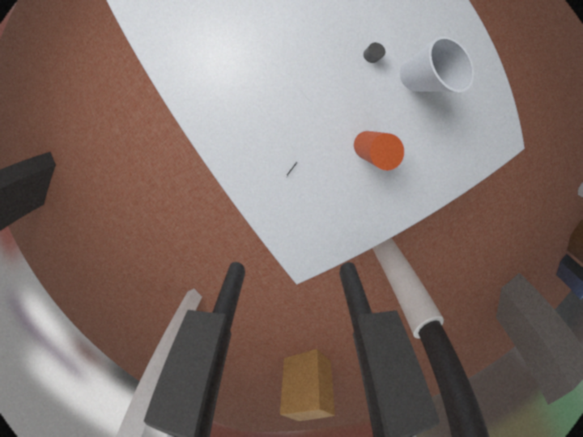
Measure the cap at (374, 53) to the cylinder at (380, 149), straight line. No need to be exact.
14 cm
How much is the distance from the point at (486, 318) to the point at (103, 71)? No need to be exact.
361 cm
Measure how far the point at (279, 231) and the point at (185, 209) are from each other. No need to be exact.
86 cm
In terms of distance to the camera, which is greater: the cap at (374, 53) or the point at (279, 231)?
the point at (279, 231)
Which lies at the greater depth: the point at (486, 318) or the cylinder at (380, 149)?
the point at (486, 318)
